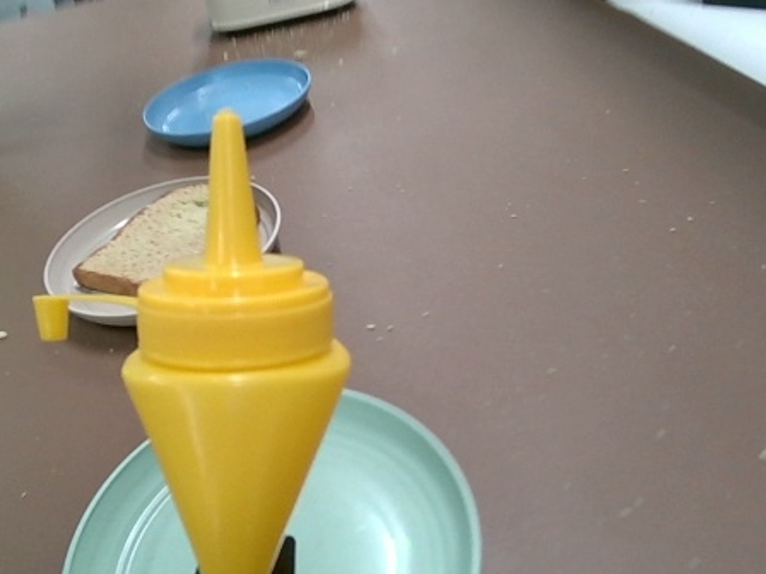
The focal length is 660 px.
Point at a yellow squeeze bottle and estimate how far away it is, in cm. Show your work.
Position in the image: (235, 374)
Edge pixels: (134, 402), (316, 450)
Apparent size = sqrt((316 - 134)^2 + (450 - 402)^2) = 188 px
Physical size: about 3.4 cm
Depth = focal length * physical size / apparent size = 660 * 3.4 / 188 = 11.9 cm
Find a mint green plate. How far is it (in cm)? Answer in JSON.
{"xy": [383, 528], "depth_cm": 32.6}
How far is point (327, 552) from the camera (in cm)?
32.3
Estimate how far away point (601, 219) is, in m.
0.495
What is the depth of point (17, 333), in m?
0.524
